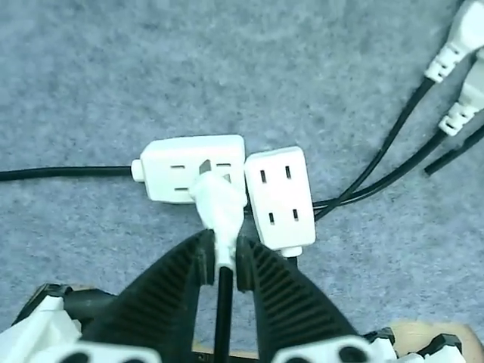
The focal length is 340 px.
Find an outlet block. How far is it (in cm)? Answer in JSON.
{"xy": [178, 170], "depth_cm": 16.2}
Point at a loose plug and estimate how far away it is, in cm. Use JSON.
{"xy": [455, 45], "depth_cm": 15.6}
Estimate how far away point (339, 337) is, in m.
0.08
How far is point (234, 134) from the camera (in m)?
0.17
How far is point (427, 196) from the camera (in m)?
0.20
